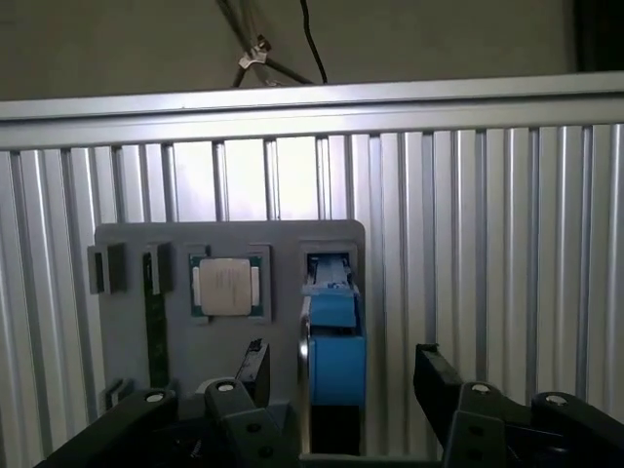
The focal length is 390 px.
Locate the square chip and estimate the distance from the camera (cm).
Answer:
(225,288), 27.8 cm

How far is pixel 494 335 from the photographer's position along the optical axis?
0.30 metres

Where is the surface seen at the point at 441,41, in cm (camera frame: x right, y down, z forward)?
(35.9, -54.9, 106.0)

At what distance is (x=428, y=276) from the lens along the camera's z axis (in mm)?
298

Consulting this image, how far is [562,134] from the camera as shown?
0.29 meters

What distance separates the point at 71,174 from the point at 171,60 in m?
0.94

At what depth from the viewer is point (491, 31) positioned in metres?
1.06

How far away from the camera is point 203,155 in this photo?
29.2 cm

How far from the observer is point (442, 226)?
0.29m

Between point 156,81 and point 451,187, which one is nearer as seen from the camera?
point 451,187

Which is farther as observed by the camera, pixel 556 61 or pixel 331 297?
pixel 556 61

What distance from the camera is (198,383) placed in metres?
0.30

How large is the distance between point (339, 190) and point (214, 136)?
0.10 metres

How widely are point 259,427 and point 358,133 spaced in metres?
0.24

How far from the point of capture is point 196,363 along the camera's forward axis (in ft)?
0.97

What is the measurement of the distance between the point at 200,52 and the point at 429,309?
1.06 metres

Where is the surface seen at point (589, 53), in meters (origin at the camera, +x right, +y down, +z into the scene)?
(0.735, -0.493, 1.010)
